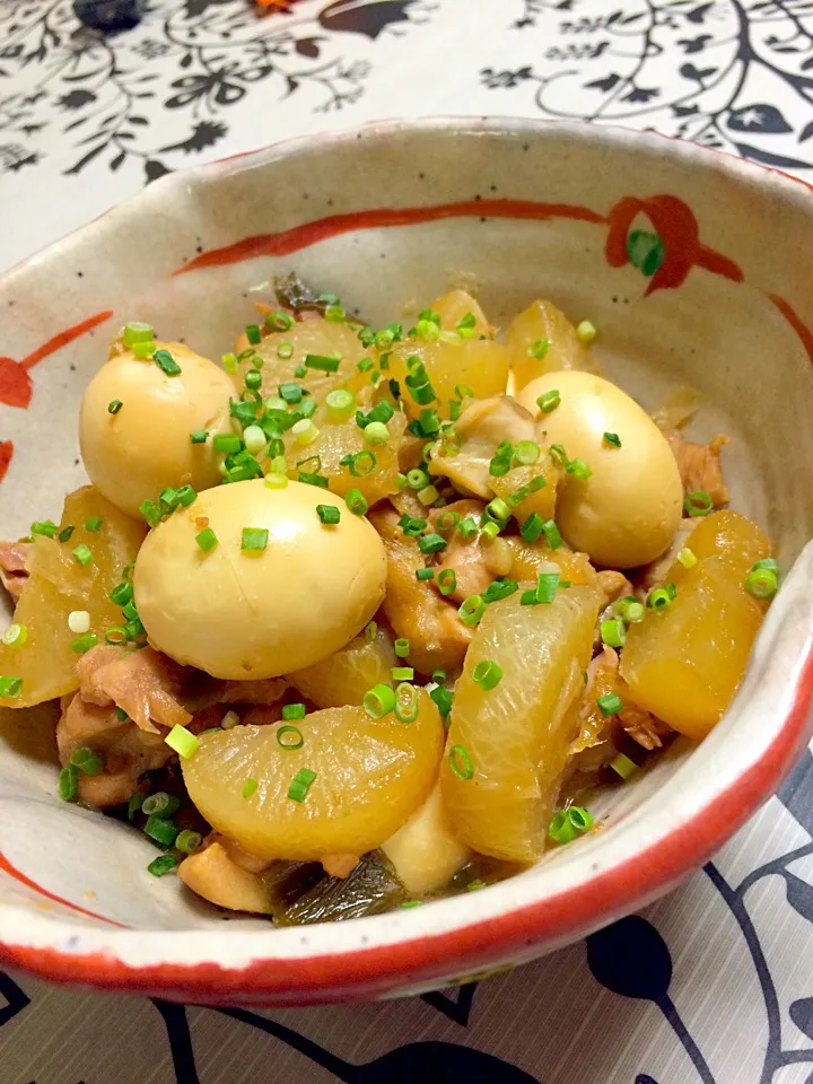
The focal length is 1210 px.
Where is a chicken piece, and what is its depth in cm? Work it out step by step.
Pixel: (418, 602)
Edges: (376, 508), (447, 669)
Size in pixels = sqrt((447 - 376)^2 + (669 - 508)^2) = 176 px
Physical size: about 3.9 cm
Depth = focal length * physical size / size in pixels = 1210 * 3.9 / 176 = 26.8 cm
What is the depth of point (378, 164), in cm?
33.1
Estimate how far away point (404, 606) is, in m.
0.270
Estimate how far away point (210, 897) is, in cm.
24.7
